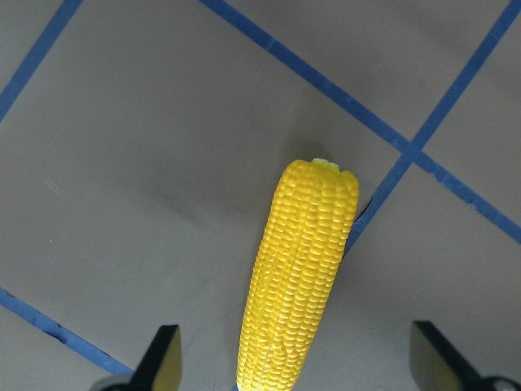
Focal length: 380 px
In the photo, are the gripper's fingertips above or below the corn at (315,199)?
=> Below.
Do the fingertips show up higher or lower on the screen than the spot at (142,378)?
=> Higher.
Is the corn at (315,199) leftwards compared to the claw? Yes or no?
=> No.
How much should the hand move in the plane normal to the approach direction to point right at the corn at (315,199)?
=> Right 1.7 cm, up 5.1 cm.
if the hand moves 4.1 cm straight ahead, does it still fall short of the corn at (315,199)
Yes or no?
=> Yes.
